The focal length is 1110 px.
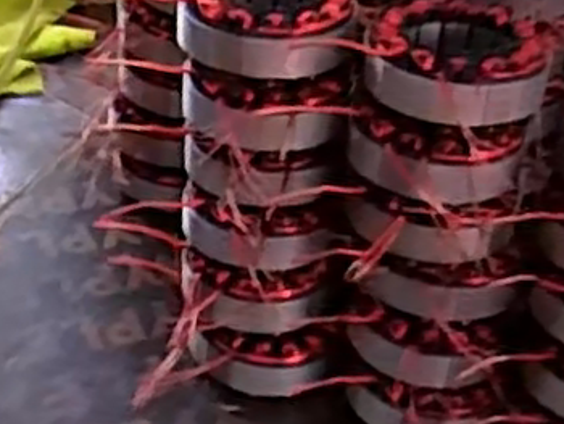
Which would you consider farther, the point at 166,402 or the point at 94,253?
the point at 94,253

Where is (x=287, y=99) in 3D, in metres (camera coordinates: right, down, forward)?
(0.003, -0.055, 0.542)

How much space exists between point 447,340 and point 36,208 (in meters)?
0.32

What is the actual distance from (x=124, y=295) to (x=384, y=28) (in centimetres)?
25.7

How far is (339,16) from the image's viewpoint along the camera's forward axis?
53.2 cm

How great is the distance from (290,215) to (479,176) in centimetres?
11.5

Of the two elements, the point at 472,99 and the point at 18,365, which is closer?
the point at 472,99

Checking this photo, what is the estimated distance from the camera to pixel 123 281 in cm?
70.5

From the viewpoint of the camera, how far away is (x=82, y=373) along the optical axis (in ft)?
2.09

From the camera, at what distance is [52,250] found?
72.4cm

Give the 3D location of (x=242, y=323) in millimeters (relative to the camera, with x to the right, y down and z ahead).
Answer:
(-22, 61, 606)

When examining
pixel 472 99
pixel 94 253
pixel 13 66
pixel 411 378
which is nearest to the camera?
pixel 472 99

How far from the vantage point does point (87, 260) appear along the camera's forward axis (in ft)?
2.36

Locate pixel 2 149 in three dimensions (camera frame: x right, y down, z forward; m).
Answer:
(-0.213, -0.048, 0.832)

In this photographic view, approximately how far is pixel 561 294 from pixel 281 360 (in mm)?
159

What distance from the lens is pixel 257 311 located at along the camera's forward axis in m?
0.61

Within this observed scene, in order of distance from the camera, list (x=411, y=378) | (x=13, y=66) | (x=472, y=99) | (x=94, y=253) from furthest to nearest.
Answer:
(x=13, y=66) → (x=94, y=253) → (x=411, y=378) → (x=472, y=99)

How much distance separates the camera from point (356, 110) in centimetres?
54.7

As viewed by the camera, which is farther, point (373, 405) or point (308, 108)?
point (373, 405)

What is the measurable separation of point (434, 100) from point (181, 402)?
23.2 cm

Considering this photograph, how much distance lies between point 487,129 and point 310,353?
17.7 centimetres

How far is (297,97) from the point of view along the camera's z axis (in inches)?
21.39

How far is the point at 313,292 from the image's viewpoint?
2.016 feet
